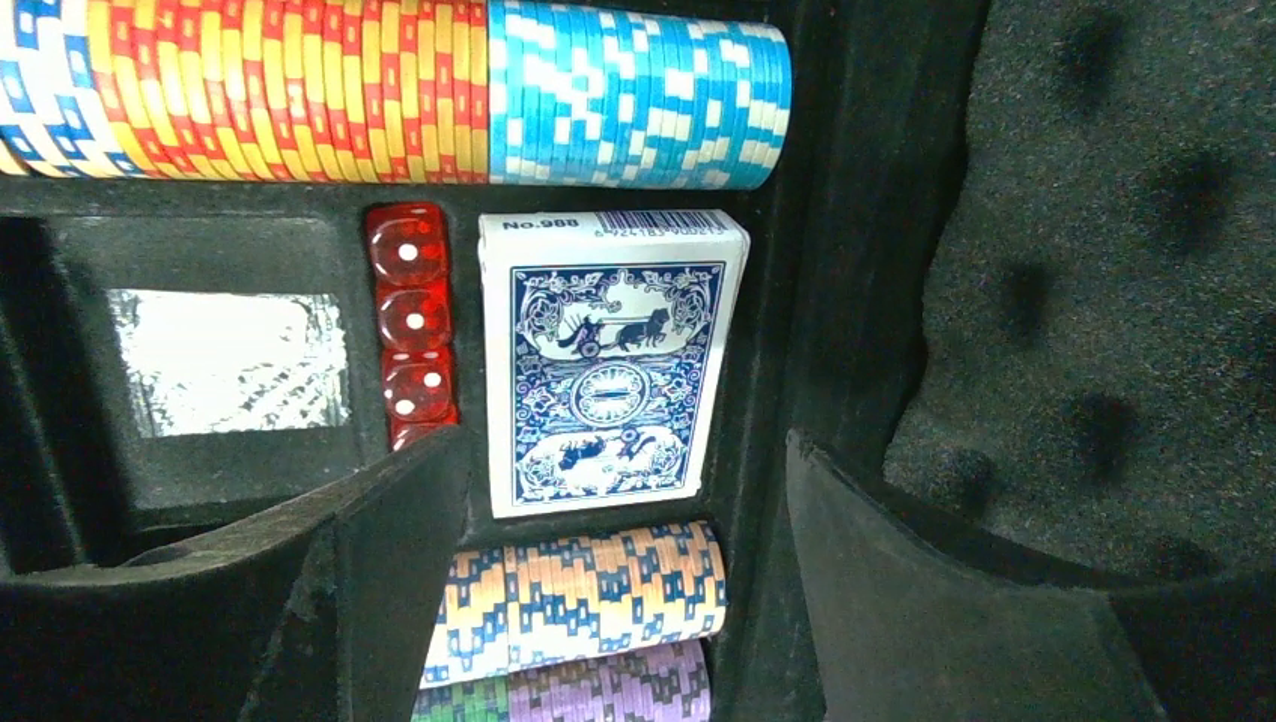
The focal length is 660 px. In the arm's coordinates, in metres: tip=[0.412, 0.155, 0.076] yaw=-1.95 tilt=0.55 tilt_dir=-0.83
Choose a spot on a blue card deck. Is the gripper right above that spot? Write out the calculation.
Blue card deck: pixel (611, 361)
Spot straight below the gripper: (598, 382)
Offset right in the picture ~ 0.004 m
Offset up in the picture ~ 0.007 m
Picture right, in the arm's axes = (cos(yaw), sin(yaw)) = (cos(-1.95), sin(-1.95)) = (-0.370, -0.929)
Picture up, in the arm's axes = (-sin(yaw), cos(yaw)) = (0.929, -0.370)
Move = offset right * picture right + offset up * picture up = 0.004 * (-0.370, -0.929) + 0.007 * (0.929, -0.370) = (0.005, -0.006) m
Target = tip + move = (0.412, 0.155) + (0.005, -0.006) = (0.417, 0.149) m
Length of the move = sqrt(0.005**2 + (-0.006)**2) = 0.008 m
Lined up (within 0.02 m)? 0.008 < 0.02, so yes
